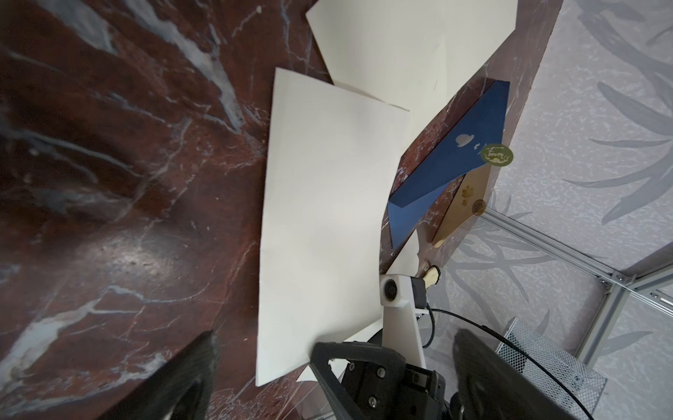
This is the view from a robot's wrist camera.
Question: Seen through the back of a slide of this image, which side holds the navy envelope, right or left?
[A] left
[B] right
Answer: [A]

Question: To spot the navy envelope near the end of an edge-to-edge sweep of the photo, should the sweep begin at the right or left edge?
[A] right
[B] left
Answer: [B]

